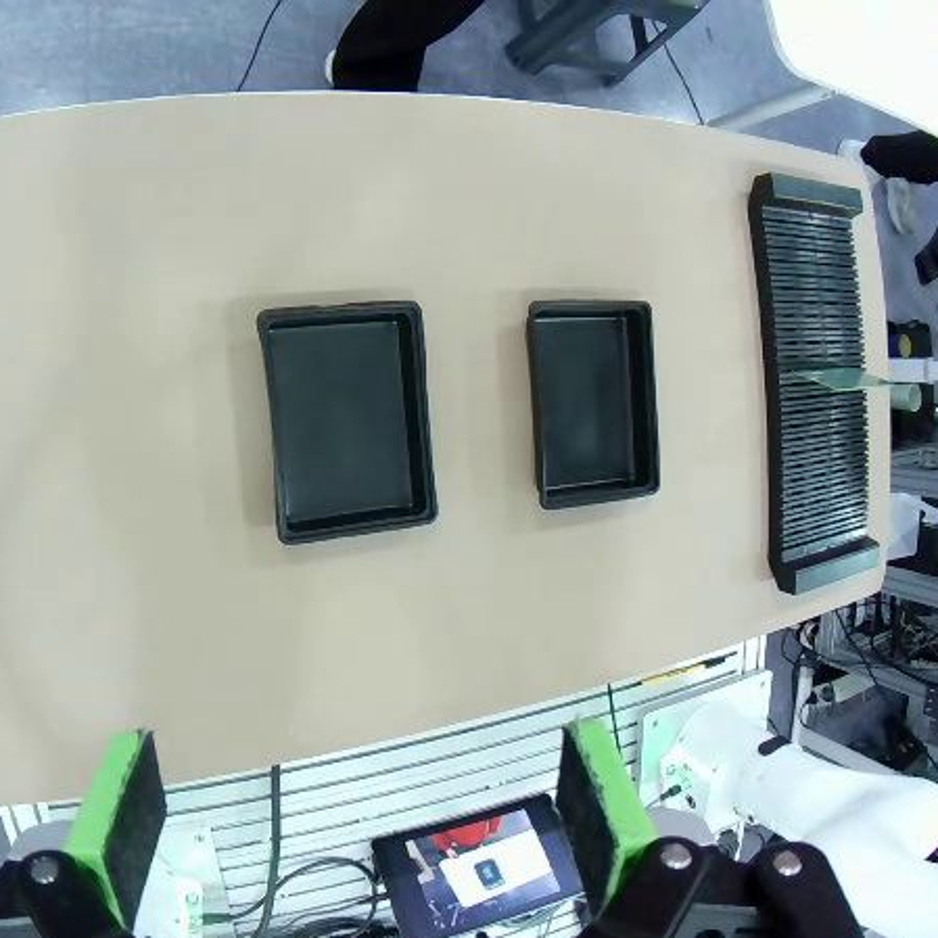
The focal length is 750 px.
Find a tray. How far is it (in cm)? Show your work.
Location: (343, 364)
Endpoints: (338, 307), (359, 532)
Size in pixels = √((359 - 338)² + (532 - 307)²) = 226 px
Actual size ≈ 18.8 cm
Distance = focal length · actual size / size in pixels = 750 · 18.8 / 226 = 62.4 cm
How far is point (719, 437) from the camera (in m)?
0.76
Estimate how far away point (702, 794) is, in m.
0.91
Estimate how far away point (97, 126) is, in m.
0.54
